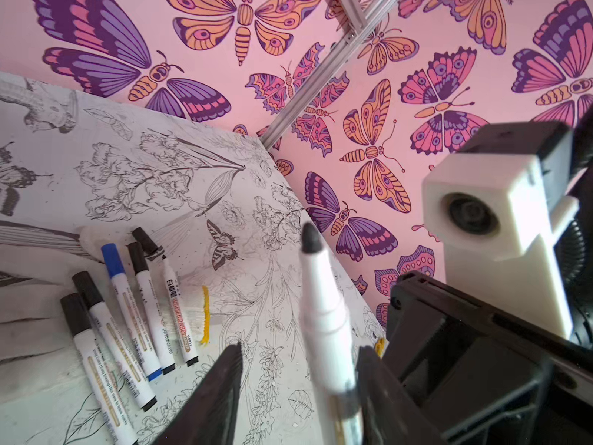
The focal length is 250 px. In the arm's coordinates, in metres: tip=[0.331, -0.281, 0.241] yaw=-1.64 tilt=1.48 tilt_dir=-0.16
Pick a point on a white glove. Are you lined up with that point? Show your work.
White glove: pixel (14, 270)
Where the gripper would land if lowered straight down: below the picture
Error right in the picture ≈ -0.143 m
Error up in the picture ≈ 0.105 m
Picture right, in the arm's axes = (cos(yaw), sin(yaw)) = (cos(-1.64), sin(-1.64)) = (-0.069, -0.998)
Picture up, in the arm's axes = (-sin(yaw), cos(yaw)) = (0.998, -0.069)
Move = error right × picture right + error up × picture up = -0.143 × (-0.069, -0.998) + 0.105 × (0.998, -0.069) = (0.115, 0.135) m
New position = tip + move = (0.331, -0.281) + (0.115, 0.135) = (0.446, -0.146) m
Length of the move = √(0.115² + 0.135²) = 0.177 m
Lined up (within 0.02 m)? 0.177 ≥ 0.02, so no
